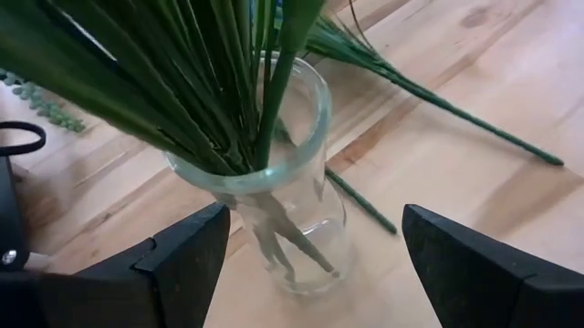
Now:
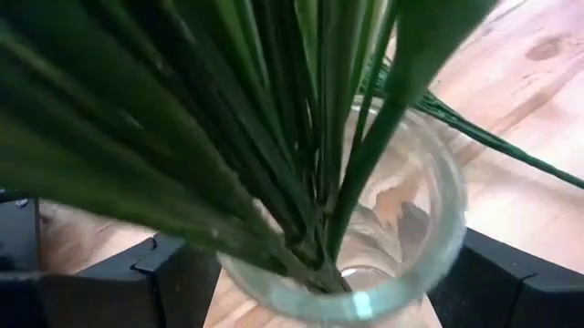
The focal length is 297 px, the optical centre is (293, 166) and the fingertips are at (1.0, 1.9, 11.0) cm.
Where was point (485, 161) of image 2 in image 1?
[420, 113]
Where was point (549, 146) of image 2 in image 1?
[471, 98]
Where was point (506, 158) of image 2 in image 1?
[436, 110]
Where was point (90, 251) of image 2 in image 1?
[69, 203]
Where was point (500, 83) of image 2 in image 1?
[437, 47]
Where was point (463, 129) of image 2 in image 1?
[402, 85]
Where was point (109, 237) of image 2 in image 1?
[86, 192]
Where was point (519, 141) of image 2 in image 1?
[448, 95]
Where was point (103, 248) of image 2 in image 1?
[81, 201]
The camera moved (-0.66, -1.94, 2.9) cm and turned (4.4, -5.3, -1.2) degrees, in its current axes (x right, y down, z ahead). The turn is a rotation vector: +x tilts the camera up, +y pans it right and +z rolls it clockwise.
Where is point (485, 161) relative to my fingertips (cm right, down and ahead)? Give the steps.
In image 1: (420, 113)
Lens distortion: small
Corrected for the turn = (420, 113) rotated by (-4.4, 5.3, 1.2) degrees = (453, 137)
Parallax in x = 453 - 485 = -32 px
Pixels from centre = 453 - 293 = 160 px
Depth = (focal length * move right - pixels from centre * move ahead) / parallax = (297 * (-0.66) - 160 * 2.9) / (-32) = (-196.02 - 464) / (-32) = -660.02 / (-32) = 20.6 cm
Right of the camera ≈ 13.5 cm
Down from the camera ≈ -0.3 cm
Offset = (right, down, depth) - fingertips = (13.5, -0.3, 20.6) - (1.0, 1.9, 11.0) = (12.5, -2.2, 9.6) cm
Between the fingers? no
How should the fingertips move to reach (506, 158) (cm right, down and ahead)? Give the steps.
In image 1: (436, 110)
Lens distortion: small
Corrected for the turn = (436, 110) rotated by (-4.4, 5.3, 1.2) degrees = (471, 135)
Parallax in x = 471 - 506 = -35 px
Pixels from centre = 471 - 293 = 178 px
Depth = (focal length * move right - pixels from centre * move ahead) / parallax = (297 * (-0.66) - 178 * 2.9) / (-35) = (-196.02 - 516.2) / (-35) = -712.22 / (-35) = 20.3 cm
Right of the camera ≈ 14.8 cm
Down from the camera ≈ -0.5 cm
Offset = (right, down, depth) - fingertips = (14.8, -0.5, 20.3) - (1.0, 1.9, 11.0) = (13.8, -2.4, 9.3) cm
Between the fingers? no
